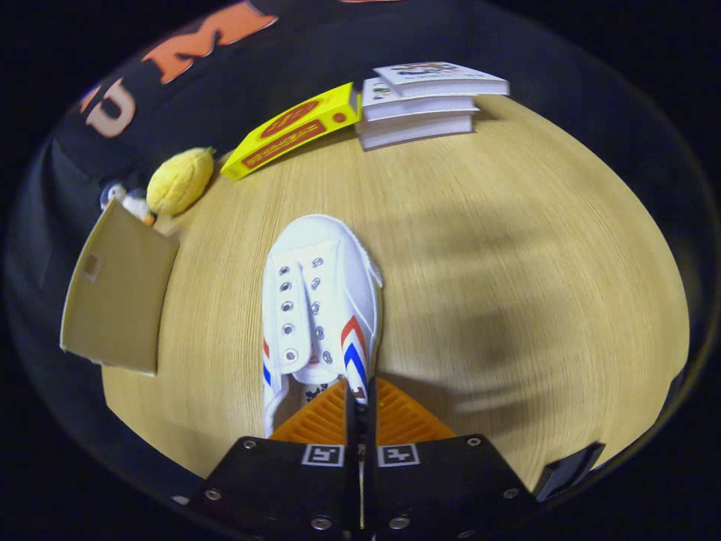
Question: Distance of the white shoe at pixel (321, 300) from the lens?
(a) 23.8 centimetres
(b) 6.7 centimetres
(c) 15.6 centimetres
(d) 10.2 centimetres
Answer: (c)

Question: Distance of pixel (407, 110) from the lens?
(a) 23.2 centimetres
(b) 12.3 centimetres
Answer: (a)

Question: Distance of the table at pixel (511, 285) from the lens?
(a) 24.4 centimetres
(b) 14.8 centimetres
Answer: (b)

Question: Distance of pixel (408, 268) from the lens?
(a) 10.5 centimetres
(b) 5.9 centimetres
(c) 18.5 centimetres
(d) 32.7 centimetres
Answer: (c)

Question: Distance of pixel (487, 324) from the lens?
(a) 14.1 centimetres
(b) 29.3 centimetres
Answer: (a)

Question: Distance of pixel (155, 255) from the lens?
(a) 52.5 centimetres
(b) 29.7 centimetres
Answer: (b)

